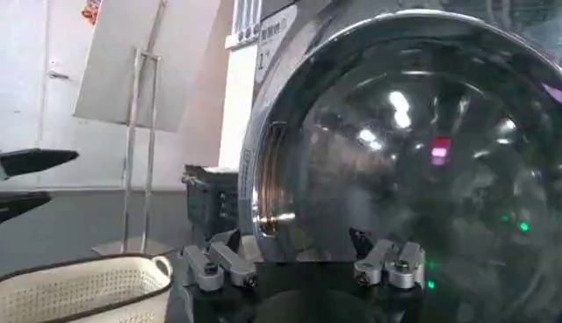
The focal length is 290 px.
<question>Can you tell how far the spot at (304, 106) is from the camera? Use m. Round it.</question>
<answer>0.5</answer>
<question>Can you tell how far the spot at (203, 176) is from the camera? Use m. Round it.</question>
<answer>1.7</answer>
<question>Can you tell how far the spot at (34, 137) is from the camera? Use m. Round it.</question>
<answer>2.6</answer>
